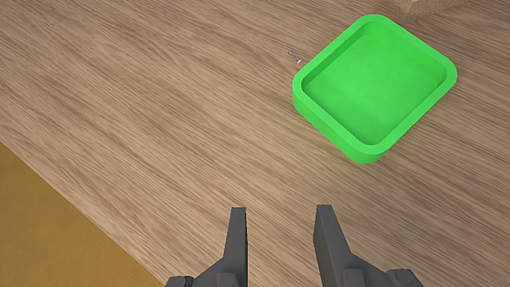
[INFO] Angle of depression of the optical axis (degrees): 69
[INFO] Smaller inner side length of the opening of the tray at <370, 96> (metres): 0.093
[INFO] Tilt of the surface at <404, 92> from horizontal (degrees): 0
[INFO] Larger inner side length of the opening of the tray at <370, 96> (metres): 0.107
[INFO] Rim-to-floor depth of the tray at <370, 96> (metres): 0.021
